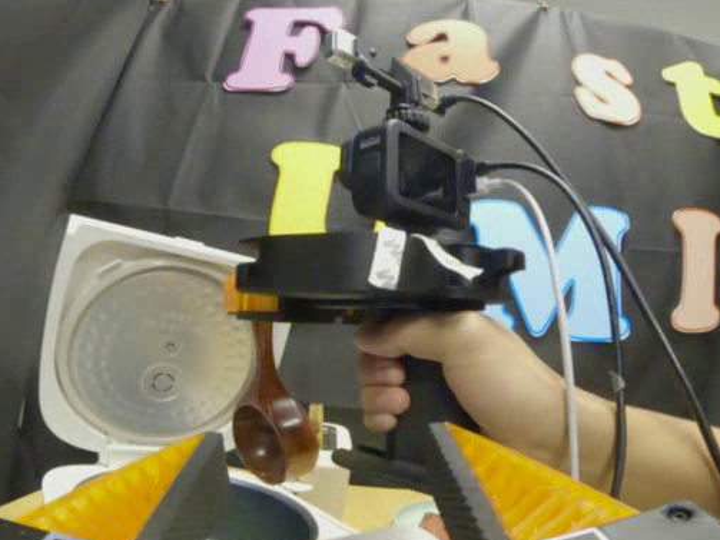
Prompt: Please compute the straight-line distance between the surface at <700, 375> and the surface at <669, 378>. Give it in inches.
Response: 3.3 inches

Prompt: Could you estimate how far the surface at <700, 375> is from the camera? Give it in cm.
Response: 80.0 centimetres

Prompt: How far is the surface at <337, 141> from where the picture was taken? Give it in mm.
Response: 1015 millimetres

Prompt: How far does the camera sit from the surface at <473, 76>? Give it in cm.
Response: 102.0 centimetres

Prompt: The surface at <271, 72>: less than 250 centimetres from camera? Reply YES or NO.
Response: YES

